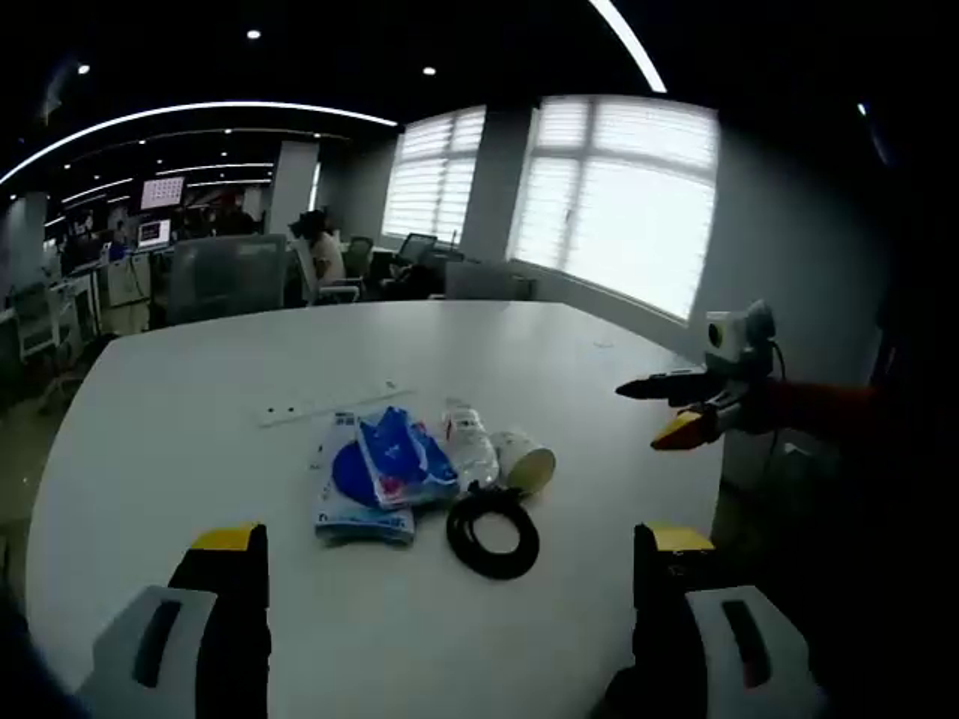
To pick up the paper cup, how wide is it across? I need it in inches. Best guess: 3.2 in.
How far off is the paper cup from whoever took this picture? I need it in inches. Somewhere near 15.3 in.
